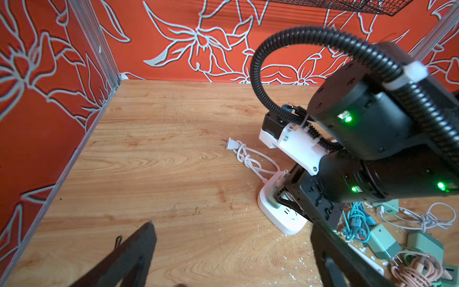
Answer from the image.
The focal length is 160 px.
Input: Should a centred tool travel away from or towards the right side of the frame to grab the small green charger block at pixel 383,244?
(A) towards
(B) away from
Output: A
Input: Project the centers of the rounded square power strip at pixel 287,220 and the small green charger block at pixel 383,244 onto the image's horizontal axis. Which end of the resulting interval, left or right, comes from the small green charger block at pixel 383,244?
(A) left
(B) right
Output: B
